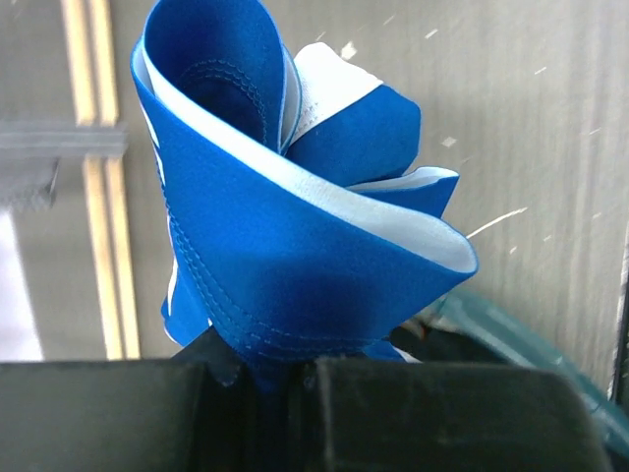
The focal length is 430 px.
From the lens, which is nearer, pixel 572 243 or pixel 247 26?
pixel 247 26

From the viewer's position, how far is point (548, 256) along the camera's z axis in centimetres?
32.0

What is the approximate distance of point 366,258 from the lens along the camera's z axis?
0.077 meters

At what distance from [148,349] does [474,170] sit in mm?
424

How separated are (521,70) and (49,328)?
0.661 meters

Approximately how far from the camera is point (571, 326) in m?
0.326

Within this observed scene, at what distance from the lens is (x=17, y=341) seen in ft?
2.026

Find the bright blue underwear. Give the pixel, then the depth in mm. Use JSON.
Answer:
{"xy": [296, 247], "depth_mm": 76}

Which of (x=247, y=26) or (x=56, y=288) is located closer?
(x=247, y=26)

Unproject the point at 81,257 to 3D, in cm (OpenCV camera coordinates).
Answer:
(-30.4, 2.7, 52.8)

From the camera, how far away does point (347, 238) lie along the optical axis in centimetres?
7.5

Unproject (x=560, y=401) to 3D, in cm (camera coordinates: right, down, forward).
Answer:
(1.9, 1.3, 3.4)

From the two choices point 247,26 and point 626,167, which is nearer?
point 247,26

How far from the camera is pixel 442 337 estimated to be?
29.5 cm

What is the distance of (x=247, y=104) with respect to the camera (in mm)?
112

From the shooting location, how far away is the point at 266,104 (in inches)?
4.39

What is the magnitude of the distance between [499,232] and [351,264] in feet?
0.931
